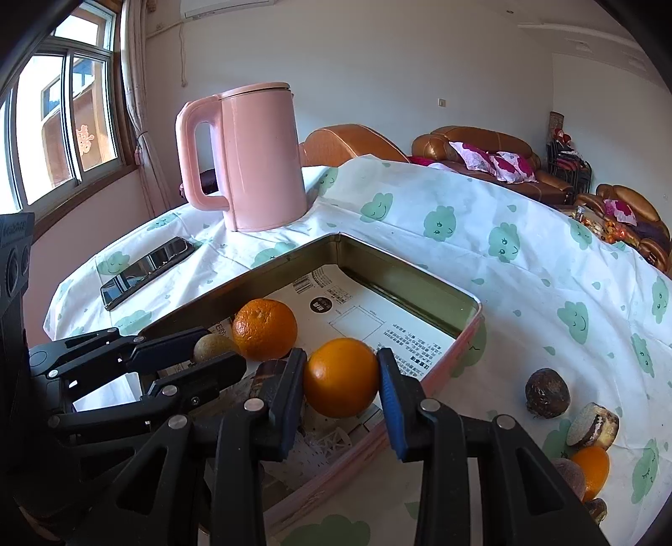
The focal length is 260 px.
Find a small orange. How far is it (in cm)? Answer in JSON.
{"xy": [264, 326], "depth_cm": 16.2}
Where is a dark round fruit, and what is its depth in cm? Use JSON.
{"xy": [547, 393], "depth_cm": 11.6}
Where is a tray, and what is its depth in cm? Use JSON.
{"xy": [444, 305], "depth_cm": 18.1}
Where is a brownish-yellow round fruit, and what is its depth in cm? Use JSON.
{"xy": [211, 345], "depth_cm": 12.9}
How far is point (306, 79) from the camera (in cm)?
169.5
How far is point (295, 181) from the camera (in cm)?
35.9
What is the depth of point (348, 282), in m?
0.247
